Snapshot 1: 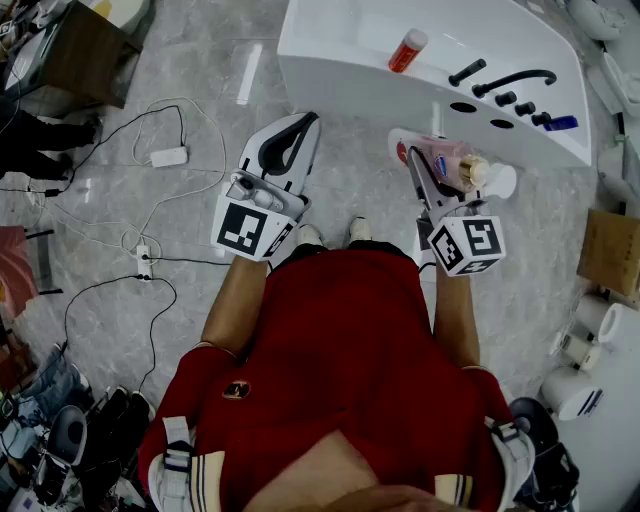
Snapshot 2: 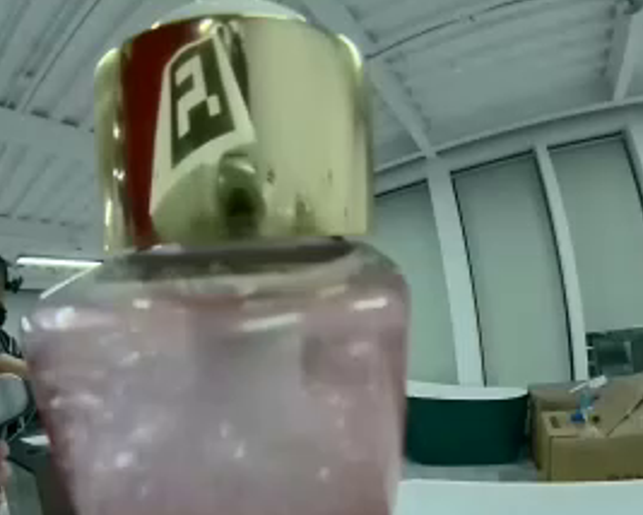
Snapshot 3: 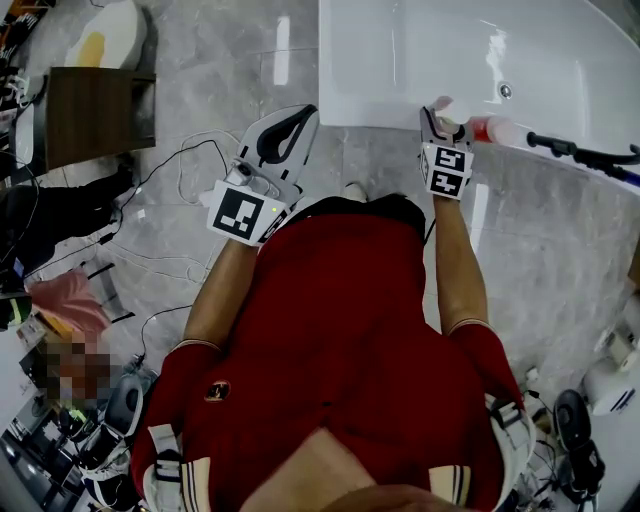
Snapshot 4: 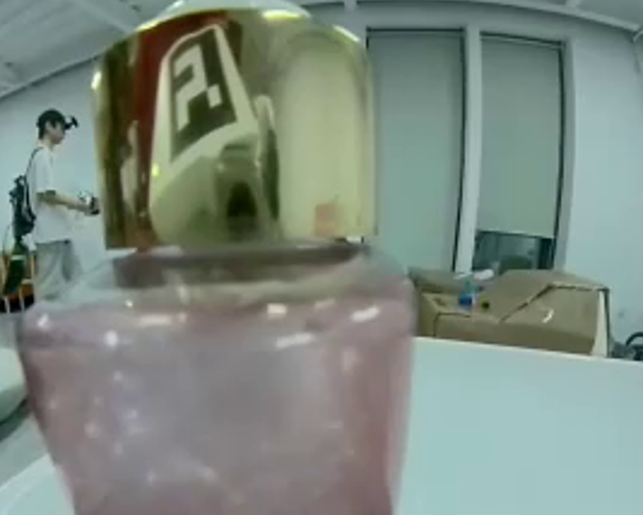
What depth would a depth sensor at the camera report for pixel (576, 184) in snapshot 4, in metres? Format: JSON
{"estimate_m": 2.89}
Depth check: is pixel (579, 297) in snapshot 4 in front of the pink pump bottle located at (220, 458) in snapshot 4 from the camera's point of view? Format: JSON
{"estimate": false}
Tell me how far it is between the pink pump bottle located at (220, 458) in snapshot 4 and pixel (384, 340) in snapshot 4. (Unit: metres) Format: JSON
{"estimate_m": 0.04}
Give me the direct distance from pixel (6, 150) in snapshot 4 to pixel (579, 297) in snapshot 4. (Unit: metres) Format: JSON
{"estimate_m": 6.31}
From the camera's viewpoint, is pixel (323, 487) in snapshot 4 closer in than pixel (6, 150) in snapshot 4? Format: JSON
{"estimate": true}
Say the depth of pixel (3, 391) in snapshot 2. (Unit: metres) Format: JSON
{"estimate_m": 0.15}
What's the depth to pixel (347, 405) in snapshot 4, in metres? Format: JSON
{"estimate_m": 0.06}
